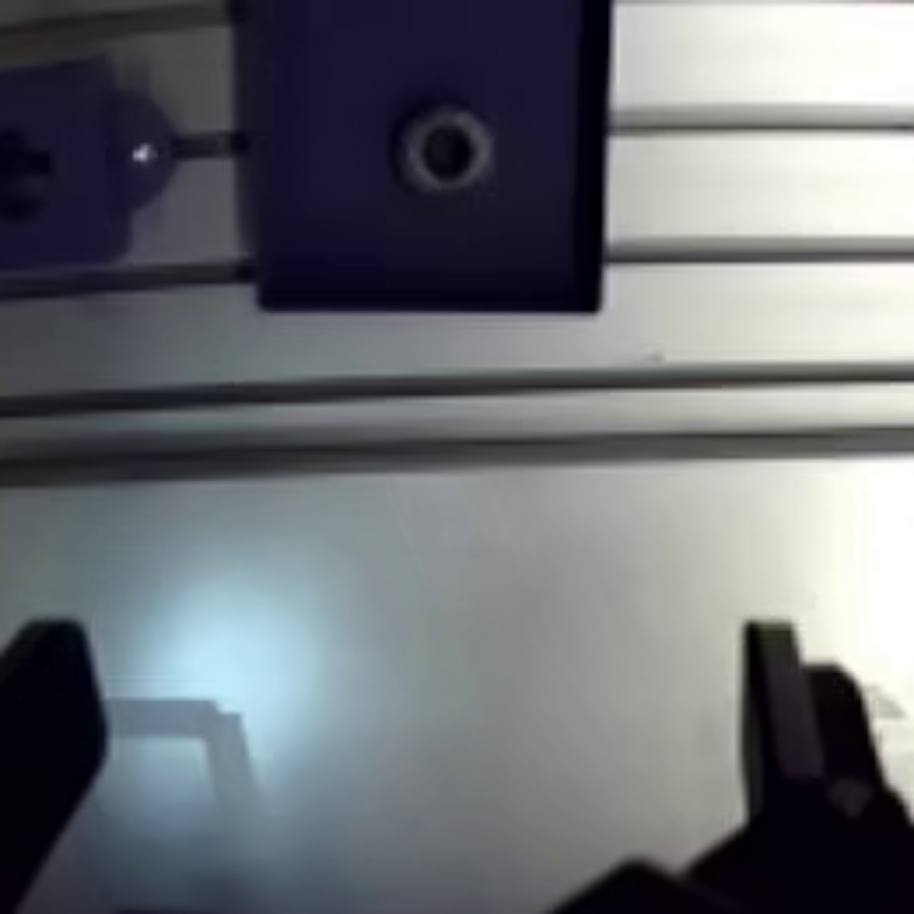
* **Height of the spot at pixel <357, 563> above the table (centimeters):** 0
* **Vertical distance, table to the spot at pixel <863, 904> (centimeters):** 40
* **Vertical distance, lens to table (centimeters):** 49
